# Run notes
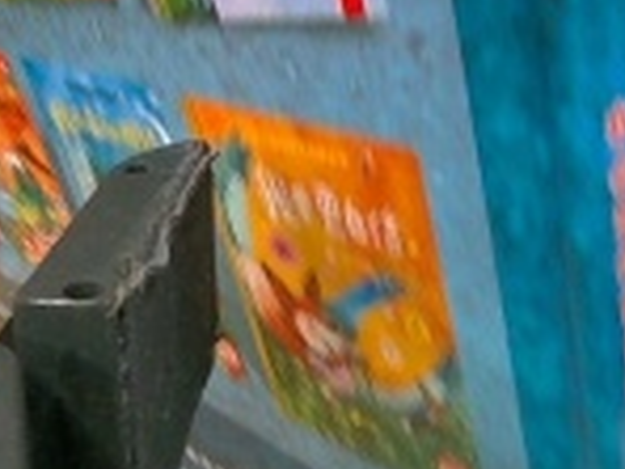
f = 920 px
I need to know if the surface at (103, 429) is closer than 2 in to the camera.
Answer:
no
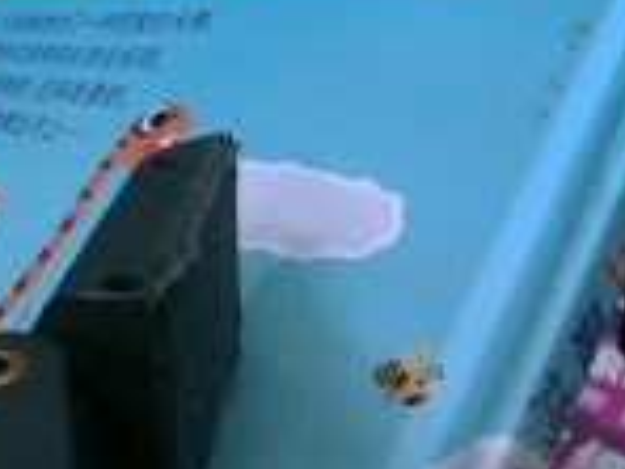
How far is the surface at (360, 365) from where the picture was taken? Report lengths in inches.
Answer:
3.5 in
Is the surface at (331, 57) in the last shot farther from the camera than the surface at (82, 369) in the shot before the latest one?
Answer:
yes
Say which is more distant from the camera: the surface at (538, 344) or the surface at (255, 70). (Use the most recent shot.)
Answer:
the surface at (255, 70)
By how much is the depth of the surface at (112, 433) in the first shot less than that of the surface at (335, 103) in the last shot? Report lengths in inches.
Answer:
1.6 in
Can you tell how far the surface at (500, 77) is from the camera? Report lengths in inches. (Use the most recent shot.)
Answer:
3.9 in
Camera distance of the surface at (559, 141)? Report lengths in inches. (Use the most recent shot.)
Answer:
3.5 in
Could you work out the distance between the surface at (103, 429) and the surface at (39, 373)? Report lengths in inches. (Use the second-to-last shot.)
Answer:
0.3 in
